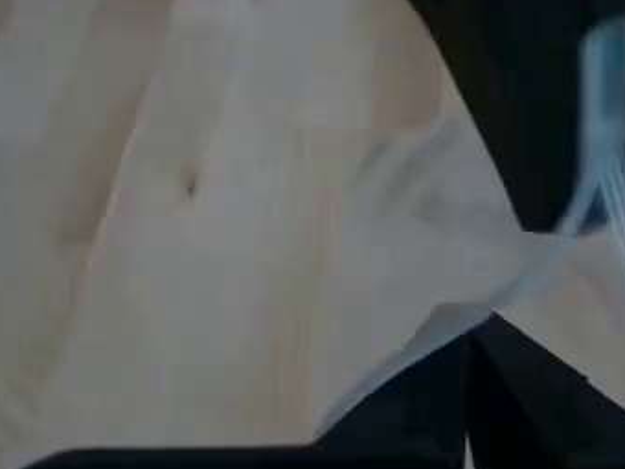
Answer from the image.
the depth at point (144, 258)?
Answer:
approximately 300 mm
I'm checking: point (164, 377) further than 100 mm from the camera?
Answer:
yes
Relative to point (624, 416), how far back does point (340, 249) sit?
Answer:
approximately 250 mm
How far would I have to move to get from point (340, 249) to point (497, 56) in a straight line?
Answer:
approximately 236 mm
